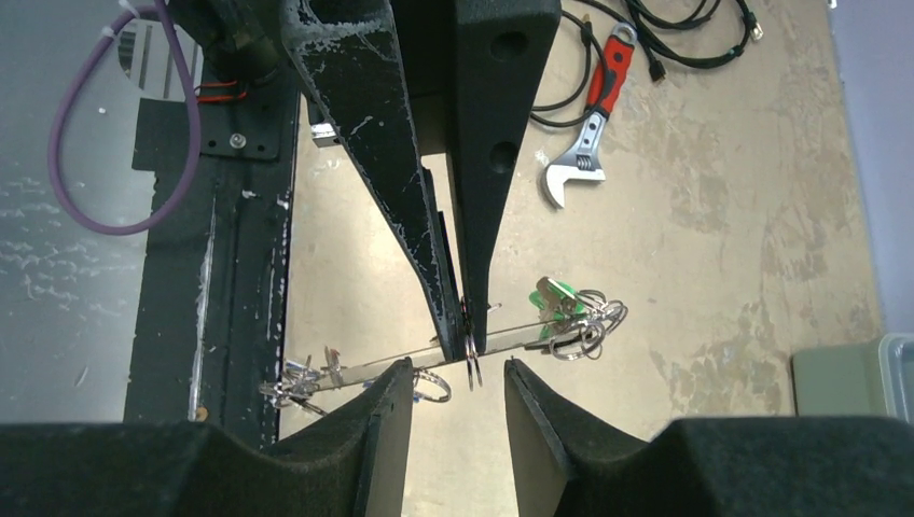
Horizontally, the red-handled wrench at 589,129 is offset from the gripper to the right.
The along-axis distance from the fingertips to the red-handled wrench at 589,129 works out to 14.8 inches.
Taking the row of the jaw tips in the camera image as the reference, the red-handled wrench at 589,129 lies above it.
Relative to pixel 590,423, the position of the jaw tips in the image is higher.
